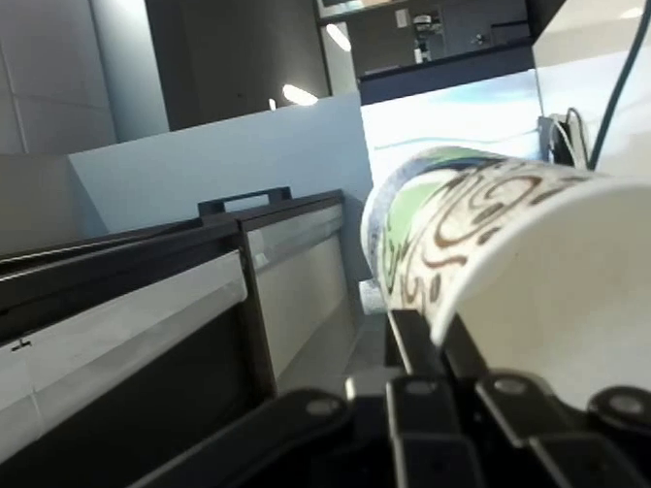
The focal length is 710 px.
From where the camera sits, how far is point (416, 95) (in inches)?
77.45

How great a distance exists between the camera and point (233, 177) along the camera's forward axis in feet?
8.03

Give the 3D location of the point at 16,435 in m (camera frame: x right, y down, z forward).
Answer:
(-0.242, 0.150, 0.545)

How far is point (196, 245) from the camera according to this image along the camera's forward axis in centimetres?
102.2

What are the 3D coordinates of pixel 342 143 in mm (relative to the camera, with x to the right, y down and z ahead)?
(55, -327, 2322)

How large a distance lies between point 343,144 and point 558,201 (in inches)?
86.17

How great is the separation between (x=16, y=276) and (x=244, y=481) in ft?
1.82

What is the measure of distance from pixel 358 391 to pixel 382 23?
22.687 feet

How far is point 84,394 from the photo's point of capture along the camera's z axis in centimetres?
65.7

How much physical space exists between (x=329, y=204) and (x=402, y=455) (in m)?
2.10

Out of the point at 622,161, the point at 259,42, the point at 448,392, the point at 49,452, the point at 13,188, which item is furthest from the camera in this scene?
the point at 259,42

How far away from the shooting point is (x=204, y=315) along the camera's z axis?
100.2 centimetres

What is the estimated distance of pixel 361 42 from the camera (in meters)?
6.71

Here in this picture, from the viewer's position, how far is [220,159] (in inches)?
96.61

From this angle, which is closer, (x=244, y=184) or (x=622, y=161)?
(x=622, y=161)

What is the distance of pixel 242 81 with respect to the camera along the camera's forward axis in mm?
5276

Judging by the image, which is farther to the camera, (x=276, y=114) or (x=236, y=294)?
(x=276, y=114)

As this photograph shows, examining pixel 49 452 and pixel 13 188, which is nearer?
pixel 49 452

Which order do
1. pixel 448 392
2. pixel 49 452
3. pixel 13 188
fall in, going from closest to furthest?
pixel 448 392, pixel 49 452, pixel 13 188

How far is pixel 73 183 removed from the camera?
2677 millimetres

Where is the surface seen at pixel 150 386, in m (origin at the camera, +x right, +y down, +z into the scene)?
(-0.205, 0.167, 0.823)

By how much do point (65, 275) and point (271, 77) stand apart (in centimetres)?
544.5

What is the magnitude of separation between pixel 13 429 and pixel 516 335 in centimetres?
46.0
